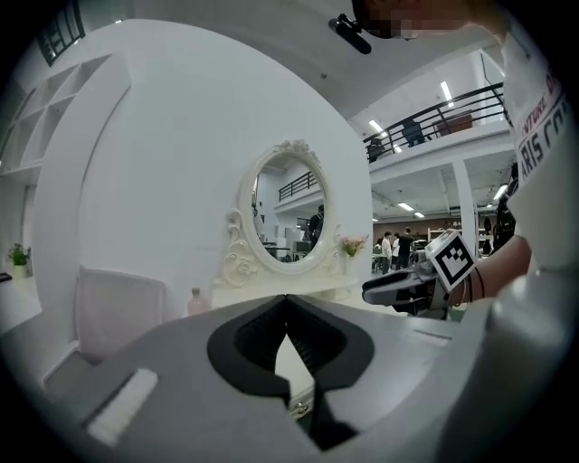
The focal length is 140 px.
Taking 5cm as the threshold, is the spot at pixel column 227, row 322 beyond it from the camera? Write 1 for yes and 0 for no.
1

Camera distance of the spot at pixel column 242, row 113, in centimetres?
58.6cm

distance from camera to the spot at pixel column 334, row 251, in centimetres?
78.2cm

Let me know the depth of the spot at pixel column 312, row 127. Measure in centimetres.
80.4cm

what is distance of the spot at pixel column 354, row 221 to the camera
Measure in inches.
36.1in

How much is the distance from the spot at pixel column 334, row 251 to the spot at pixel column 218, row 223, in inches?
25.1in

